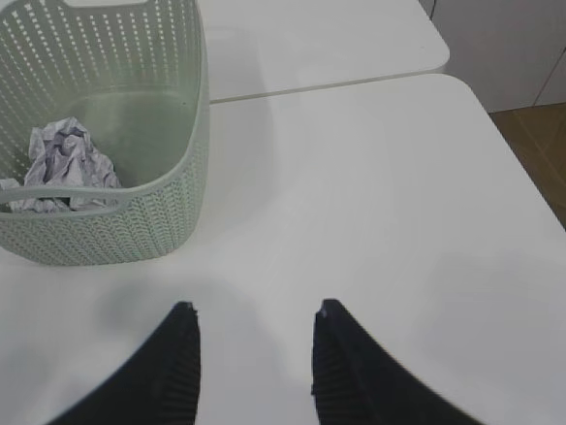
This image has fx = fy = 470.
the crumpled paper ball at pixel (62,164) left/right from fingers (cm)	12.6 to the left
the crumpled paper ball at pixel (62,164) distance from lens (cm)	32.5
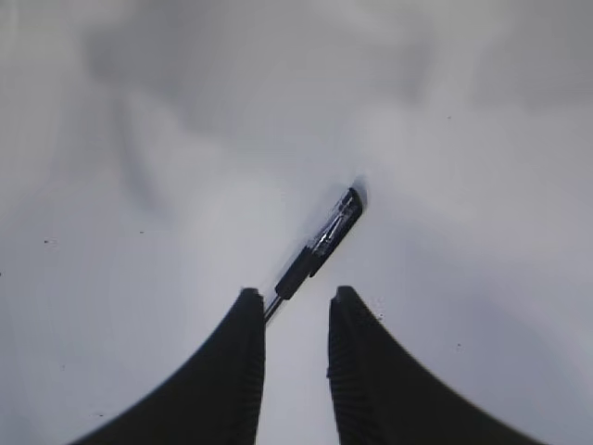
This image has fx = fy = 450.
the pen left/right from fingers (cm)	1.3 to the right
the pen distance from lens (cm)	22.9
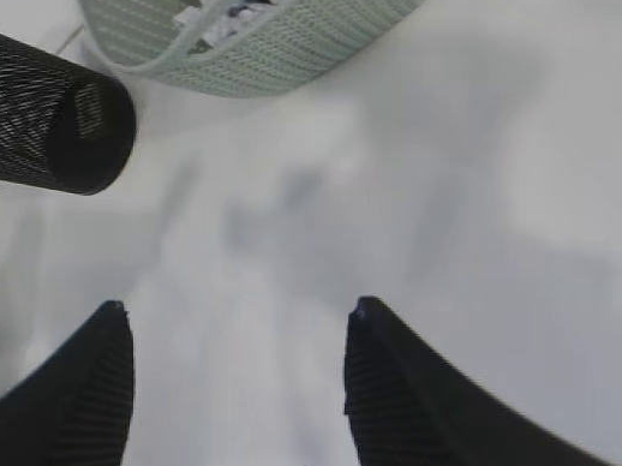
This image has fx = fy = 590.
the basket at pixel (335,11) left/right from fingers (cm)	4.1 to the right
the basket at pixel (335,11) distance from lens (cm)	22.5
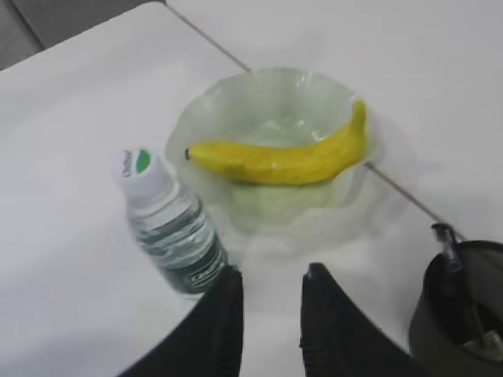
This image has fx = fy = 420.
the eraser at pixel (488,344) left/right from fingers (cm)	17.0 to the right
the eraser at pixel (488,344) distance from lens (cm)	32.6
